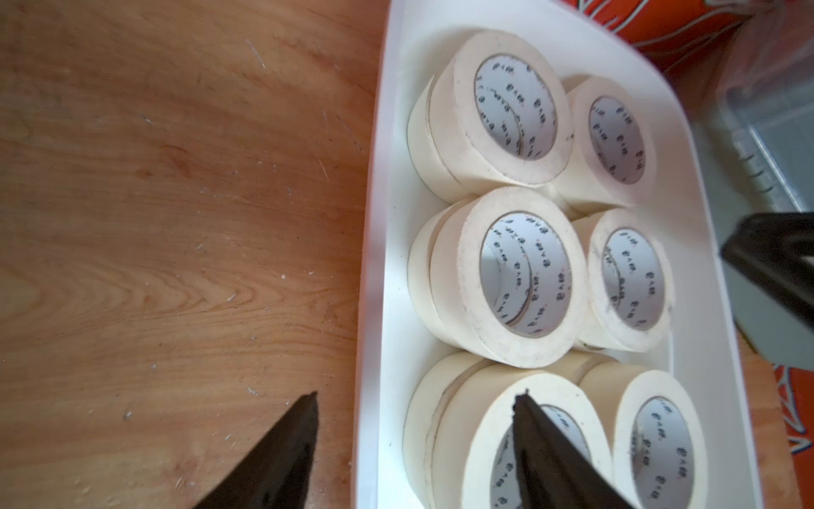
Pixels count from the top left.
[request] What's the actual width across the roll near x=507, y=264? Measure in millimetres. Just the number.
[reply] 114
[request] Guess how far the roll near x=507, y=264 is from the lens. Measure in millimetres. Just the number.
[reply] 241
